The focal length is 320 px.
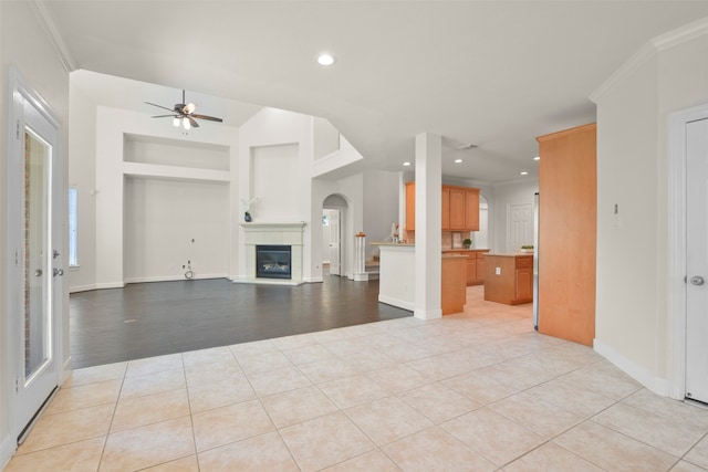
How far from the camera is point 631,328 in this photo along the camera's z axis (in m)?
2.77

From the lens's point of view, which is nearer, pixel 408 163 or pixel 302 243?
pixel 408 163

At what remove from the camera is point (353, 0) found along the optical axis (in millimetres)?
2057

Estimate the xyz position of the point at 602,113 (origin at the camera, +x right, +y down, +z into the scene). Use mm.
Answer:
(2474, -1223, 3207)

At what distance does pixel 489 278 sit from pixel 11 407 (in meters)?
6.05

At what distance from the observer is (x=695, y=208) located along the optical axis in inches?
89.4

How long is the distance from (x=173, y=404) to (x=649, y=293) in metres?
3.71

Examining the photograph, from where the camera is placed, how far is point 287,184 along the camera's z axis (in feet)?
28.8

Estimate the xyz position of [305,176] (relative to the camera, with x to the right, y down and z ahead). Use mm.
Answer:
(-1255, -1558, 8398)

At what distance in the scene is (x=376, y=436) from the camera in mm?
1899

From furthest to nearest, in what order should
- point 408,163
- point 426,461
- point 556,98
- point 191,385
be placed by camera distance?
1. point 408,163
2. point 556,98
3. point 191,385
4. point 426,461

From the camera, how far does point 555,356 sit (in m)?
3.20

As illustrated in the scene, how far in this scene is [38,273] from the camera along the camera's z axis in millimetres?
2258

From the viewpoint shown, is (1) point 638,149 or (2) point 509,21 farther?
(1) point 638,149

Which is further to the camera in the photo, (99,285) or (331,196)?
(331,196)

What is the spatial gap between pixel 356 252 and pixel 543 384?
6509mm

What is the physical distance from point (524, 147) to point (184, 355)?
559 centimetres

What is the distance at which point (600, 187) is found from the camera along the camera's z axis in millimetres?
3203

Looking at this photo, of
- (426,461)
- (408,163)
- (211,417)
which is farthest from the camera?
(408,163)

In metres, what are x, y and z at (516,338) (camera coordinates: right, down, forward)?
(1.89, 1.20, 3.75)

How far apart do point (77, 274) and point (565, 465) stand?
8566mm

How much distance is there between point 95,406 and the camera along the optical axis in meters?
2.25

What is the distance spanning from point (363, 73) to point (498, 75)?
4.11ft
